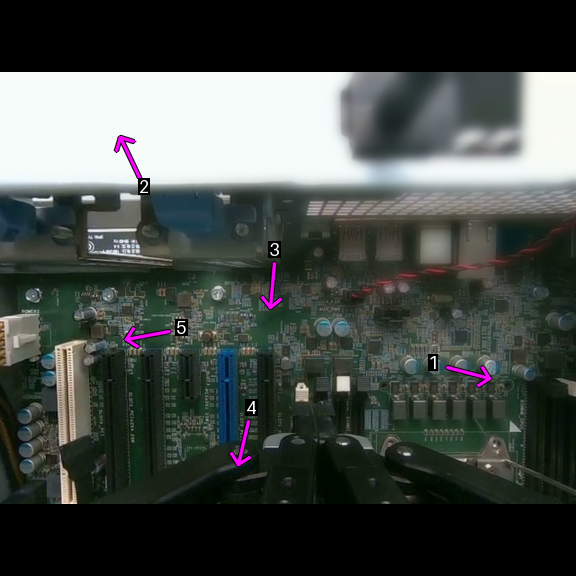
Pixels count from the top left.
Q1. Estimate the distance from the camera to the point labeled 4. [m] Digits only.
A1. 0.088

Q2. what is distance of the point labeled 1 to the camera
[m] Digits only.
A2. 0.189

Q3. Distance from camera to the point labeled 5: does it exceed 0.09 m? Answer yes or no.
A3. Yes.

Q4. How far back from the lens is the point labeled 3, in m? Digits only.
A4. 0.189

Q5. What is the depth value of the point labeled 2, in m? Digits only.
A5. 0.037

